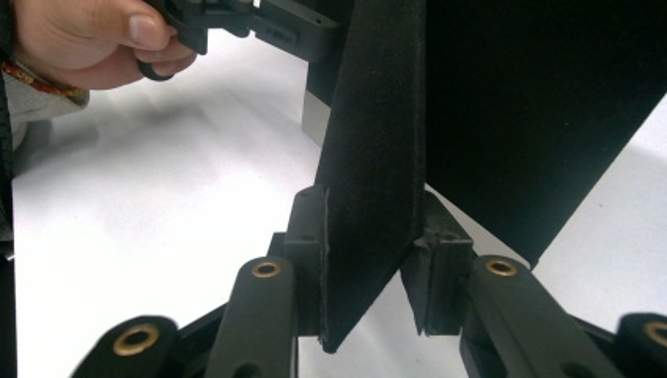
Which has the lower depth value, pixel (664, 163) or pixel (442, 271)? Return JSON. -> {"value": "pixel (442, 271)"}
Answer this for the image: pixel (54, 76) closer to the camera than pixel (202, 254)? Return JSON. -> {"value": false}
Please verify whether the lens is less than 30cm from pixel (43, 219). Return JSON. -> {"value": true}
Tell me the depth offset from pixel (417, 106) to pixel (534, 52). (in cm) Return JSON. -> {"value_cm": 3.9}
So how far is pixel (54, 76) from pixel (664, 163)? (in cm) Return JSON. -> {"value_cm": 34.5}
